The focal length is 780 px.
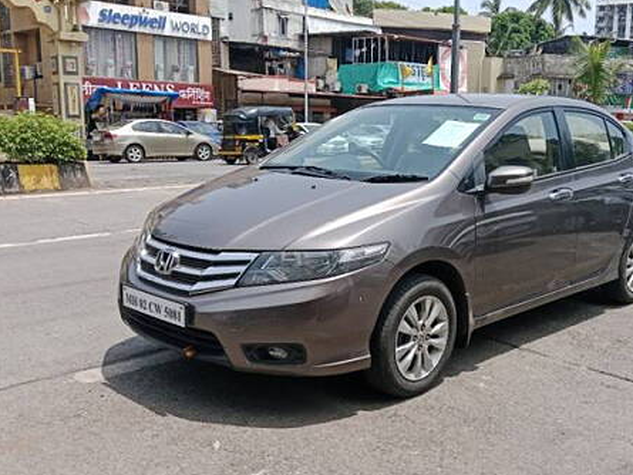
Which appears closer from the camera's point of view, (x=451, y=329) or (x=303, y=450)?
(x=303, y=450)

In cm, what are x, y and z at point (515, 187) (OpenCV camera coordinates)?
(119, -30, 460)

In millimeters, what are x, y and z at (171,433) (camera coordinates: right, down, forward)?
(-698, 943, 3774)

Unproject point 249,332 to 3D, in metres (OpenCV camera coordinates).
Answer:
(-0.32, 0.45, 3.75)

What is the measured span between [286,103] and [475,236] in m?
38.6

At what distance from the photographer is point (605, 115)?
6053 millimetres

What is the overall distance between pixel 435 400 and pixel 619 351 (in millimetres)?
1642

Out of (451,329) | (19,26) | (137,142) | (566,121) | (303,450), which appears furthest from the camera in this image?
(19,26)

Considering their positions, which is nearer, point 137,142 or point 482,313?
point 482,313

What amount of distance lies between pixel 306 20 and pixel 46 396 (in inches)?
1558

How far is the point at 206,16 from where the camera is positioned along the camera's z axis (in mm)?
39061

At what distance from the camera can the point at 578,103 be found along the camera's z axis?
5.79m

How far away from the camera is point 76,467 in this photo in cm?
343

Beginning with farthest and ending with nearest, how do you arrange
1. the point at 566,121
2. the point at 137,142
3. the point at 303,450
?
1. the point at 137,142
2. the point at 566,121
3. the point at 303,450

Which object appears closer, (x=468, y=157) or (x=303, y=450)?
(x=303, y=450)

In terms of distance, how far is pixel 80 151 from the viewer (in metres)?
13.9

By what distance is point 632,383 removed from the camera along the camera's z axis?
14.9 feet

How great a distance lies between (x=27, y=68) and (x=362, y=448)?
3257 centimetres

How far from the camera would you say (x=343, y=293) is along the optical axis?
12.4 ft

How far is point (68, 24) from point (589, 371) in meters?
15.8

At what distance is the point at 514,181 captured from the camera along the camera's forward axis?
454 centimetres

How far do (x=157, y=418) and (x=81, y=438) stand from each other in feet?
1.25

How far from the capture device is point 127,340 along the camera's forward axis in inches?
205
